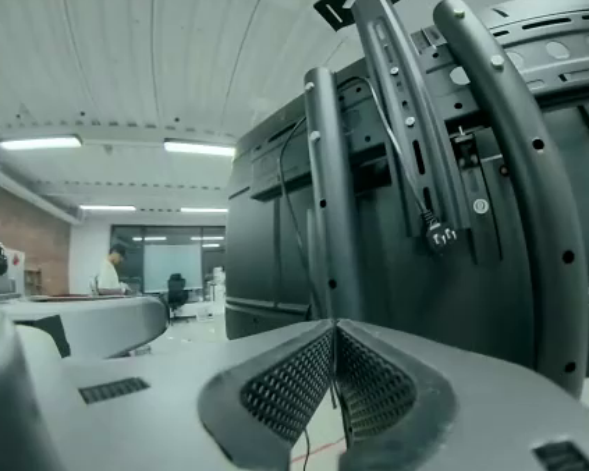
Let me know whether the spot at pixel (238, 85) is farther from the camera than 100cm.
yes

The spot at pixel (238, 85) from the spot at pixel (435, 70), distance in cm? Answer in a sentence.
The estimated distance from the spot at pixel (435, 70) to the spot at pixel (238, 85) is 213.3cm.

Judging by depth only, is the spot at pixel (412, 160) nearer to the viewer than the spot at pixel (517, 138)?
no

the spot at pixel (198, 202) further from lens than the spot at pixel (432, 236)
yes

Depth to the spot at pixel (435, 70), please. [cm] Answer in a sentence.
Judging by eye, the spot at pixel (435, 70) is 18.2cm from the camera.

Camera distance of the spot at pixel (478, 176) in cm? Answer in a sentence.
The camera sees the spot at pixel (478, 176) at a depth of 18.3cm.

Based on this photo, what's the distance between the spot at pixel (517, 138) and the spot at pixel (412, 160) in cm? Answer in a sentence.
Between the spot at pixel (517, 138) and the spot at pixel (412, 160), the distance is 11.1cm.

